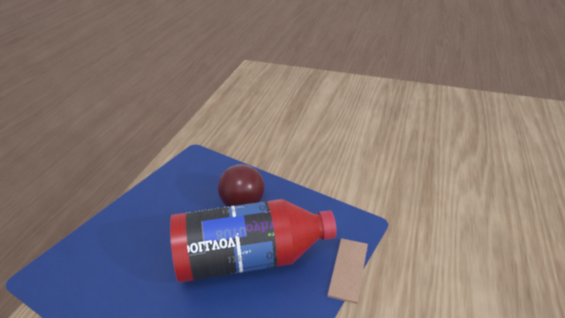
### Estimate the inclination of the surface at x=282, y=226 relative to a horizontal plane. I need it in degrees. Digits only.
34

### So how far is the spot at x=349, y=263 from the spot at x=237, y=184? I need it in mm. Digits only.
153

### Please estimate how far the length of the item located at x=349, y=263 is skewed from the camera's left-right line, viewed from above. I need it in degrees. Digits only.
74

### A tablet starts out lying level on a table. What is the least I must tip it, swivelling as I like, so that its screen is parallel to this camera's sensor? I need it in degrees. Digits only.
53

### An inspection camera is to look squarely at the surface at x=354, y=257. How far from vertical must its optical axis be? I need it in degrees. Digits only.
0

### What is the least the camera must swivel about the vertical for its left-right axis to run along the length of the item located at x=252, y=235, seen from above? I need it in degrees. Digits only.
11

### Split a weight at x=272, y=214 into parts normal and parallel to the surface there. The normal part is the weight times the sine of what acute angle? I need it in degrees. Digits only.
81

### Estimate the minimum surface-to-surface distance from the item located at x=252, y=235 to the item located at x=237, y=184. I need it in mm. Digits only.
24

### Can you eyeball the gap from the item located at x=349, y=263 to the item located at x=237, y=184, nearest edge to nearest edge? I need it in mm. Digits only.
106

